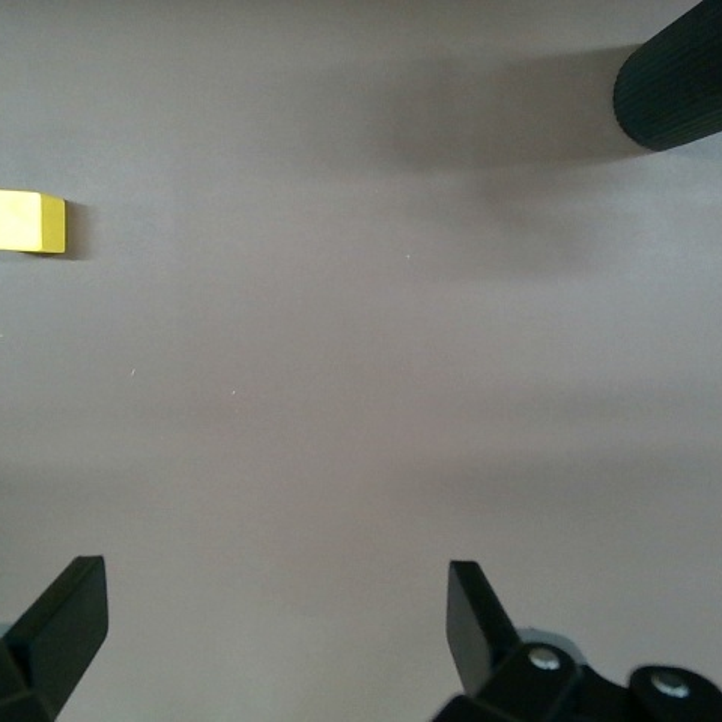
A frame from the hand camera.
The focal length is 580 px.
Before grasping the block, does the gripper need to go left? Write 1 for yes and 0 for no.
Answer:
1
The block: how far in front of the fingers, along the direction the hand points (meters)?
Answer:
0.342 m
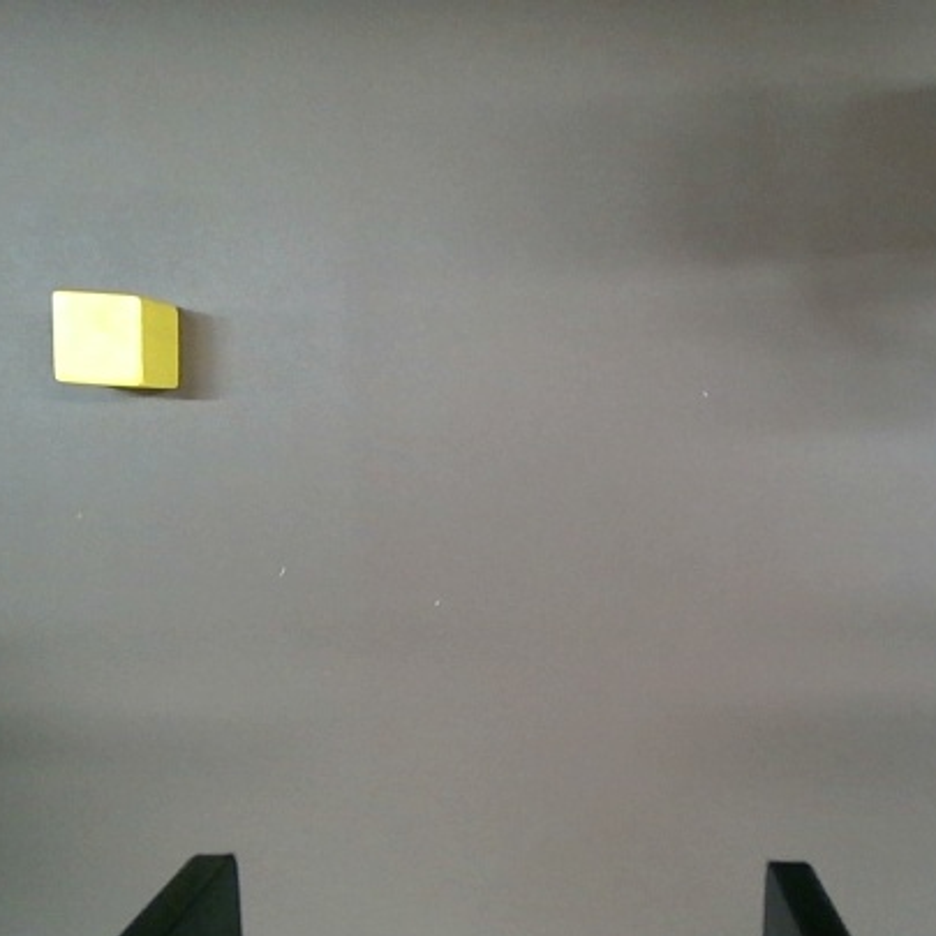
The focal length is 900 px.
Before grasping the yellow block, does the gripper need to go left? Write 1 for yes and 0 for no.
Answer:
1
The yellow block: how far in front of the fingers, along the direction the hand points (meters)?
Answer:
0.342 m
